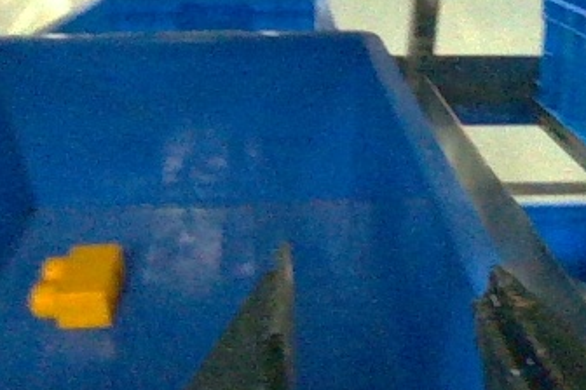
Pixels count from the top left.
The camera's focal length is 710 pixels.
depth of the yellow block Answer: About 51.2 cm
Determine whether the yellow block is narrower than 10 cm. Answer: Yes
